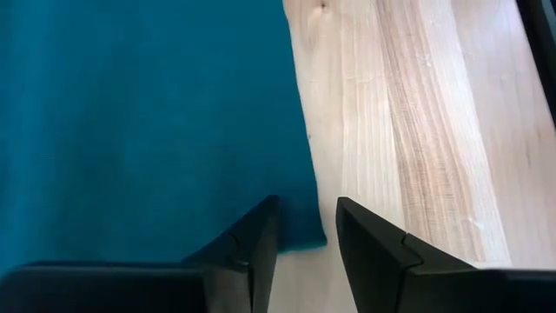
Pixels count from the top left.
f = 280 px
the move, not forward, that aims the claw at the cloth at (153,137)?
Move 6.4cm left and 2.3cm up.
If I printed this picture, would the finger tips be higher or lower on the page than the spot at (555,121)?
In the picture, the finger tips appear lower than the spot at (555,121).
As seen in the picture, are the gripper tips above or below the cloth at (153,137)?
In the picture, the gripper tips are below the cloth at (153,137).
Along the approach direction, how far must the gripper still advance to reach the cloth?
Estimated 1.8cm.
